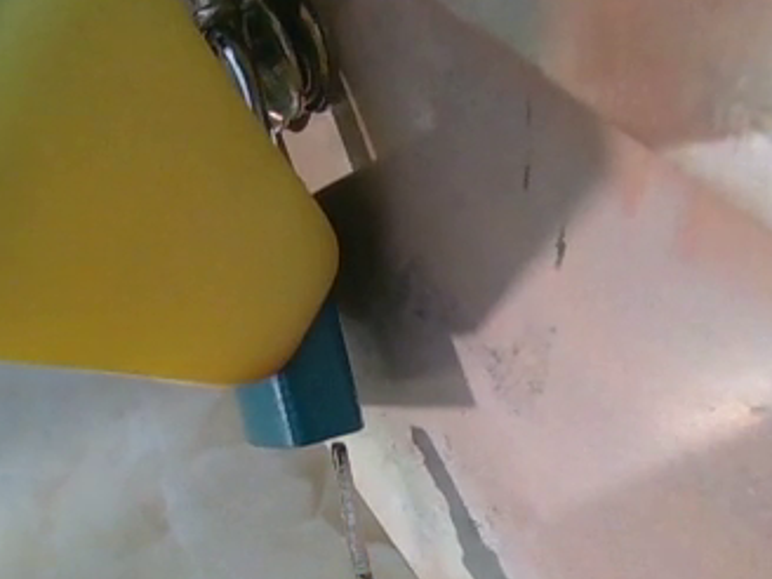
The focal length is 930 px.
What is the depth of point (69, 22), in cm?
5.9
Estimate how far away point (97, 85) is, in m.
0.061
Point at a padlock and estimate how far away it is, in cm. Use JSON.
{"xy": [302, 396], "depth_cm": 8.7}
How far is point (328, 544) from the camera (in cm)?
19.0
